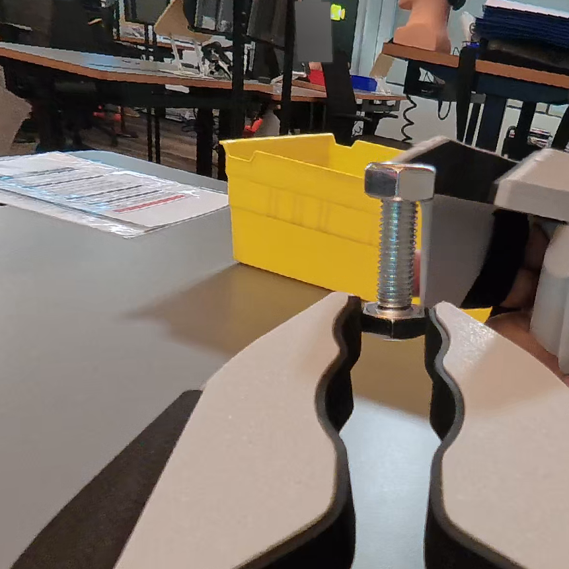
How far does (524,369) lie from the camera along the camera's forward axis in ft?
0.300

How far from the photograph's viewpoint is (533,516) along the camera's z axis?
64 millimetres

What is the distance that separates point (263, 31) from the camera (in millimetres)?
1461

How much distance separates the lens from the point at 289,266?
48.0 cm

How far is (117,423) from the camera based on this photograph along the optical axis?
0.933ft

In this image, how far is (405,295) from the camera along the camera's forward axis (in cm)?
13.4

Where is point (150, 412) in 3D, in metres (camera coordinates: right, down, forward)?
(-0.067, 0.069, 0.294)

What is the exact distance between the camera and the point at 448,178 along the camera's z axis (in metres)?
0.153

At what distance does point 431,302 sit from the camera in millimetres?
181

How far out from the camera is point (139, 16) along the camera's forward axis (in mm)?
3610
